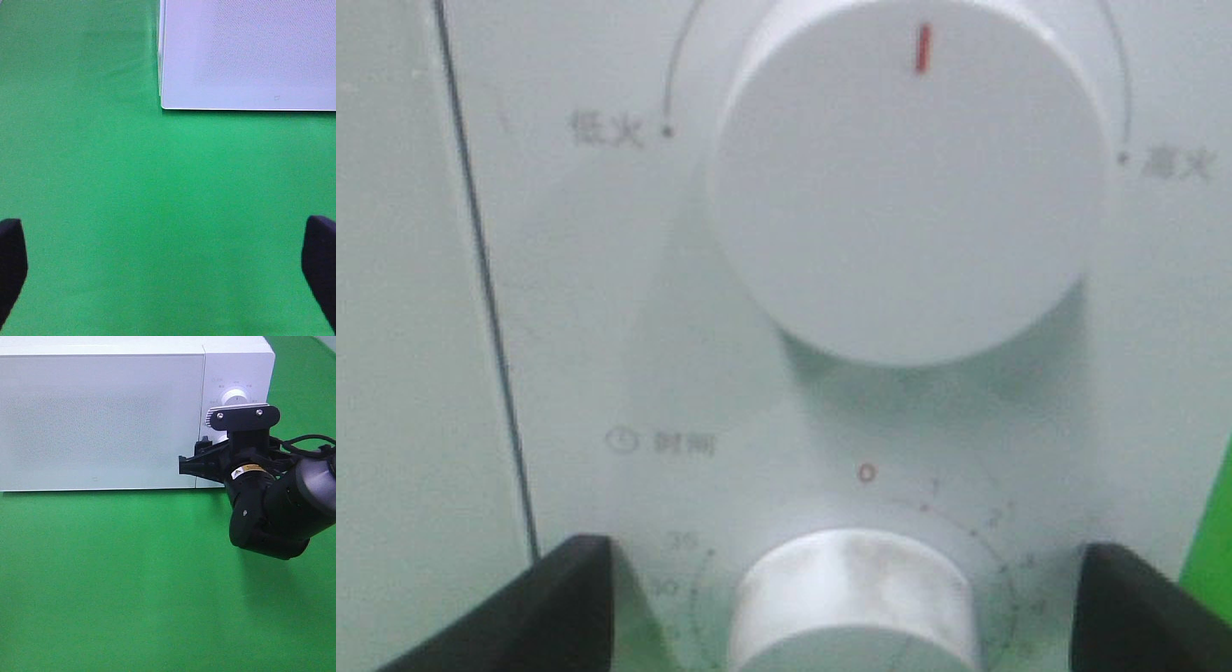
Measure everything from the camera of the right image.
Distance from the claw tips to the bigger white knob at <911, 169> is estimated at 6.6 cm.
